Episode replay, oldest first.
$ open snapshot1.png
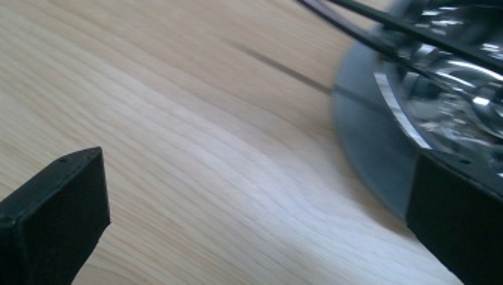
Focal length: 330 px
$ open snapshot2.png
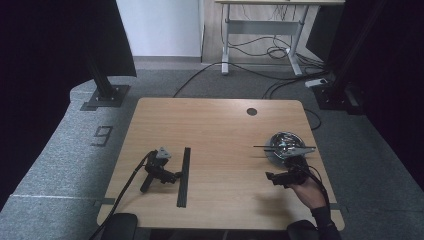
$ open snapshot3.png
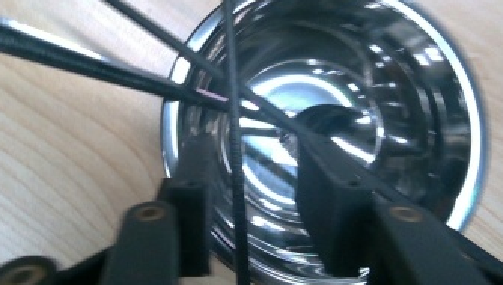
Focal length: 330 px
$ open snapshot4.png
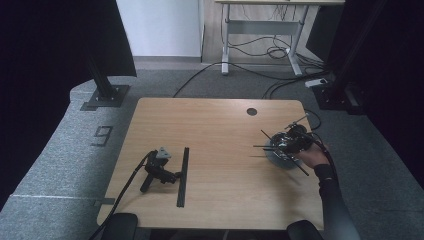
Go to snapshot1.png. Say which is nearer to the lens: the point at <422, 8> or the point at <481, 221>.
the point at <481, 221>
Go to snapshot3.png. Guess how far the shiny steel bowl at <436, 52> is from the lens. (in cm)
15.0 cm
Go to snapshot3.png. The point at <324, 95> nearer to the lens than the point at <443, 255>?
no
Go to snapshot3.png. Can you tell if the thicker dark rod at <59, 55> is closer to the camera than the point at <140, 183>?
yes
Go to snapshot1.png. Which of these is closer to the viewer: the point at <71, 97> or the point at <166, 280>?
the point at <166, 280>
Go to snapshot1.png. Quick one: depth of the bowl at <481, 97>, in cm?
18.7 cm
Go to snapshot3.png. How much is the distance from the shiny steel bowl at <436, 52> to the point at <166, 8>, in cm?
14.0 cm
